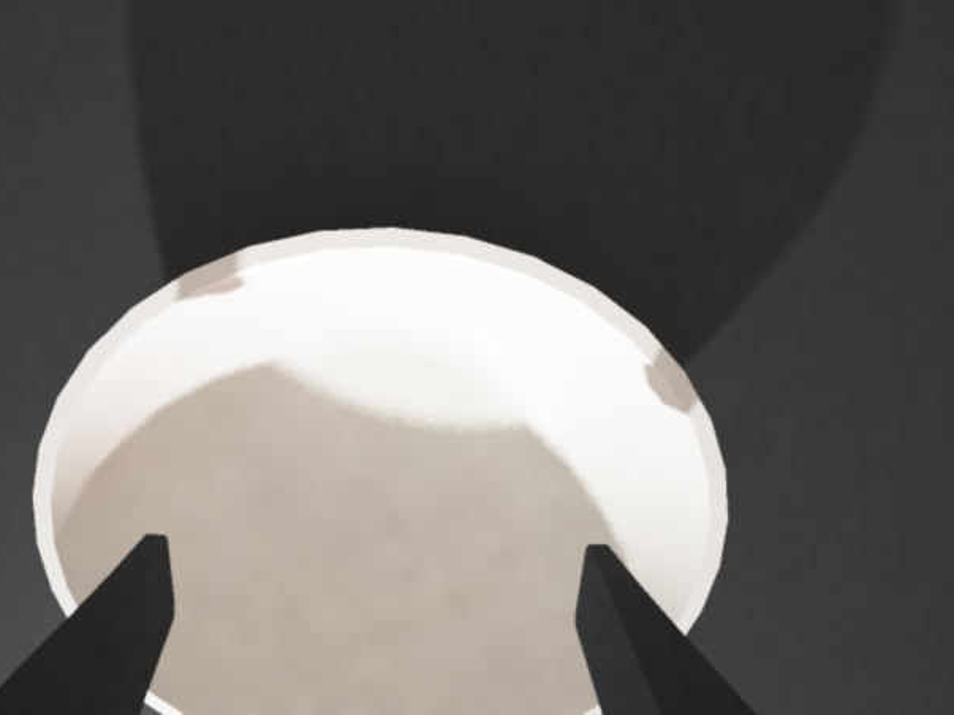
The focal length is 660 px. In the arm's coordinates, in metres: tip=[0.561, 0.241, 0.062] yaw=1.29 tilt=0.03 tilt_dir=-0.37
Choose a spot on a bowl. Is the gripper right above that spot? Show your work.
Bowl: at (380, 475)
Spot straight below the gripper: (379, 442)
Error right in the image ≈ 0.001 m
Error up in the image ≈ -0.009 m
Image right, in the arm's axes = (cos(yaw), sin(yaw)) = (cos(1.29), sin(1.29)) = (0.277, 0.961)
Image up, in the arm's axes = (-sin(yaw), cos(yaw)) = (-0.961, 0.277)
Move = error right · image right + error up · image up = 0.001 · (0.277, 0.961) + (-0.009) · (-0.961, 0.277) = (0.009, -0.002) m
Target = tip + move = (0.561, 0.241) + (0.009, -0.002) = (0.570, 0.239) m
Length of the move = √(0.009² + (-0.002)²) = 0.009 m
Lined up (within 0.02 m)? 0.009 < 0.02, so yes
